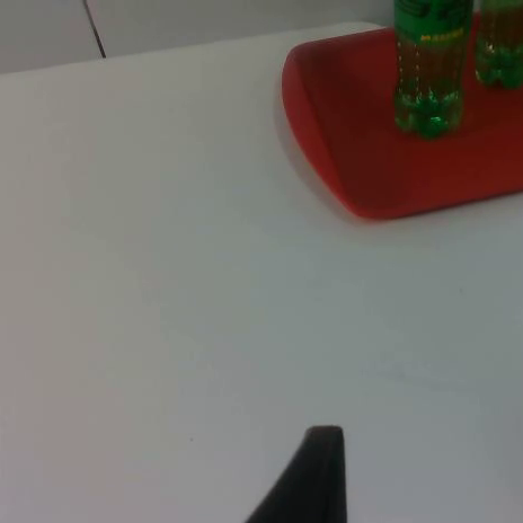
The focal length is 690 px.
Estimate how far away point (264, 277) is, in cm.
52.0
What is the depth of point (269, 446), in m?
0.431
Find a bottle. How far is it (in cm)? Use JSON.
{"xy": [432, 27], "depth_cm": 52.7}
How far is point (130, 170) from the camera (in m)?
0.601
